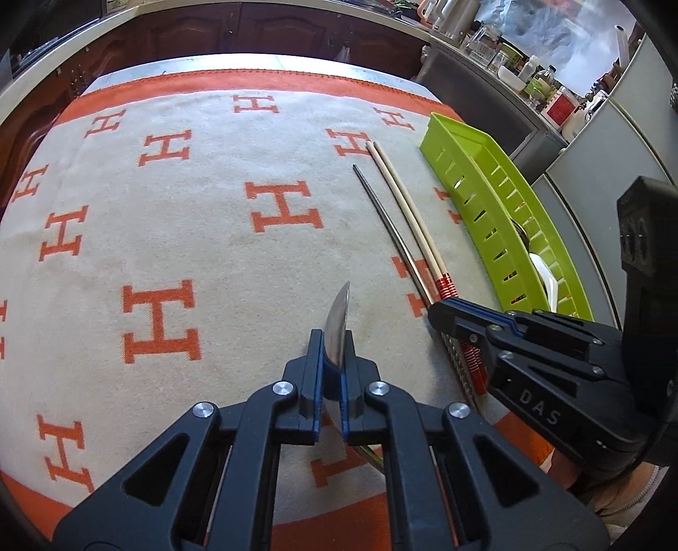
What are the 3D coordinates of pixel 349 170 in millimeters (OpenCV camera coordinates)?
(15, -80, 209)

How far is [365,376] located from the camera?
0.09 m

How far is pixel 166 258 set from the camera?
0.13 metres

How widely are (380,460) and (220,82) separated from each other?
386 millimetres

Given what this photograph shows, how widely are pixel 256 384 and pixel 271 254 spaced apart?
0.244ft

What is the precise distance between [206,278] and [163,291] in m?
0.03

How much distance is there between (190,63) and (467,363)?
19.62 inches

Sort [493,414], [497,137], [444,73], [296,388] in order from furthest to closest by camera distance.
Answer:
[444,73] > [497,137] > [493,414] > [296,388]

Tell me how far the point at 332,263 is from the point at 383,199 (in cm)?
7.8

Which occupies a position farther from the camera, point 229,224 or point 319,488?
point 229,224

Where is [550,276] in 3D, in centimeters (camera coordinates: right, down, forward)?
(22.0, 1.0, 19.5)

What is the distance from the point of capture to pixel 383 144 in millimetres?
247

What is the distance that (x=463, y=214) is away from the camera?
8.78 inches

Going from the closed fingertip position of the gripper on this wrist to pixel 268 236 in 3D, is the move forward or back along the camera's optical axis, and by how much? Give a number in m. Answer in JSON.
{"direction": "forward", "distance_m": 0.026}

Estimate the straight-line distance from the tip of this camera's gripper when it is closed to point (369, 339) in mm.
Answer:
26

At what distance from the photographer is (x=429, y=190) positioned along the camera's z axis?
23.1 centimetres

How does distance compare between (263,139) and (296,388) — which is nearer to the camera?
(296,388)

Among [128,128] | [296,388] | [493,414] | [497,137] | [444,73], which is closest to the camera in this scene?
[296,388]

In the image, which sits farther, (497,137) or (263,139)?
(497,137)

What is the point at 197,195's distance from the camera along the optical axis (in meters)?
0.16

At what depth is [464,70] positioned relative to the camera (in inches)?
24.53

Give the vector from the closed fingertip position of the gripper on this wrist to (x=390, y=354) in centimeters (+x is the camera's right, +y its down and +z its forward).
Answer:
(3.4, 1.6, 1.2)

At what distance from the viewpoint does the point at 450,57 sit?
2.139 feet

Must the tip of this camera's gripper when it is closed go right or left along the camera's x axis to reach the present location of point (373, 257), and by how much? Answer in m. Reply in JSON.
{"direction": "right", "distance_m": 0.027}

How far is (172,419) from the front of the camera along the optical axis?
9.3 cm

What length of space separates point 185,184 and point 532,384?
0.22 meters

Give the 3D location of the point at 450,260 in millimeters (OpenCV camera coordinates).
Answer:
(95, -5, 194)
